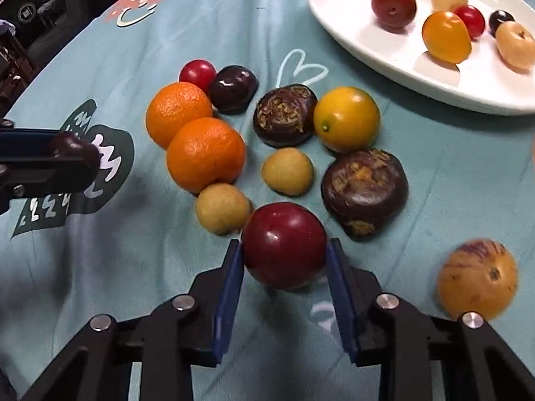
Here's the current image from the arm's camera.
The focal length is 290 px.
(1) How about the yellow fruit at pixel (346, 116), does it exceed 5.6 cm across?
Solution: No.
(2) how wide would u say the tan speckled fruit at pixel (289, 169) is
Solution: 2.8 cm.
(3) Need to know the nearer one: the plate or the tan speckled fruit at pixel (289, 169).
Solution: The tan speckled fruit.
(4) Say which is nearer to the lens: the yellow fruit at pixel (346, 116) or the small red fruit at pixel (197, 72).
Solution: The yellow fruit.
